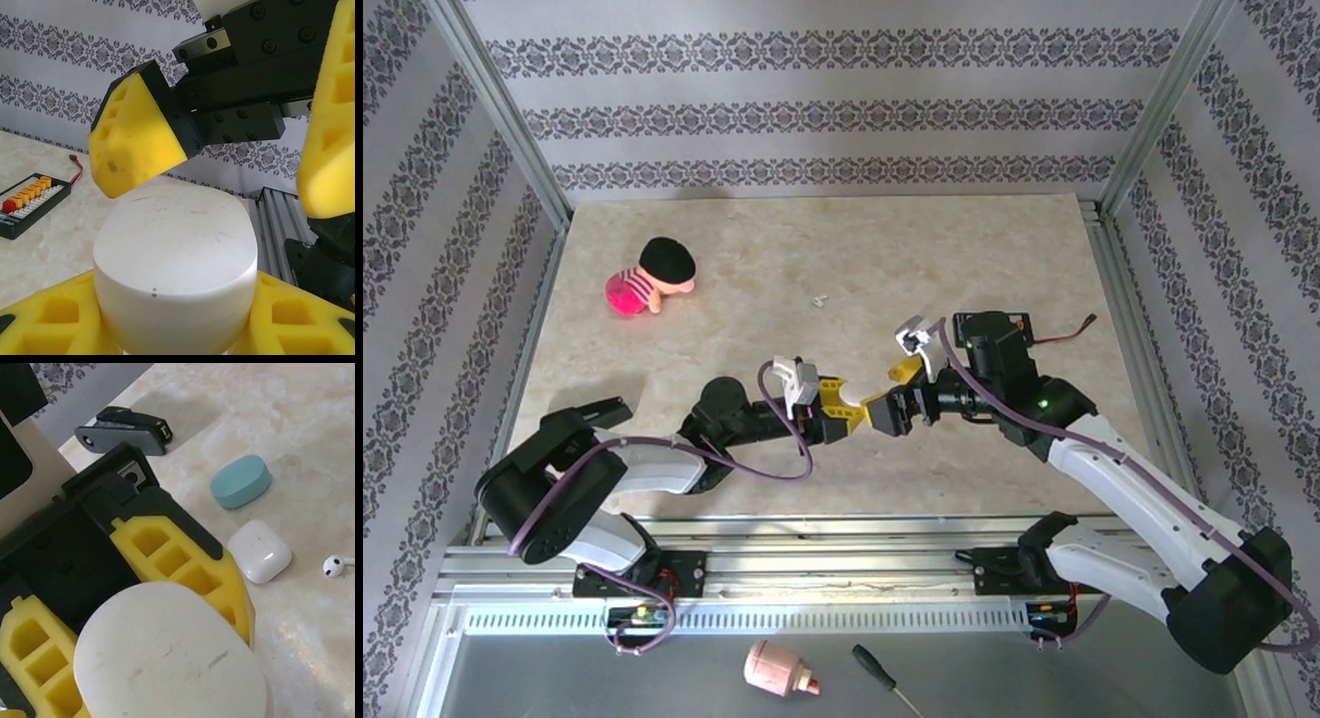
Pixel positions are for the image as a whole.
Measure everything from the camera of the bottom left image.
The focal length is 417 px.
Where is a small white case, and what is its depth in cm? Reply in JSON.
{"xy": [261, 551], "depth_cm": 35.2}
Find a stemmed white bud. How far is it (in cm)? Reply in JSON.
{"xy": [341, 565], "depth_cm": 32.1}
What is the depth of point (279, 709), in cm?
30.3
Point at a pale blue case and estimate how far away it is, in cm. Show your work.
Position in the image: (239, 483)
Endpoints: (215, 497), (266, 468)
Apparent span = sqrt((266 - 215)^2 + (497 - 468)^2) = 59 px
True span: about 5.6 cm
Distance = focal length * true span / apparent span = 417 * 5.6 / 59 = 39.6 cm
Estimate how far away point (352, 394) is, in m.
0.42
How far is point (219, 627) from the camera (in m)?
0.11
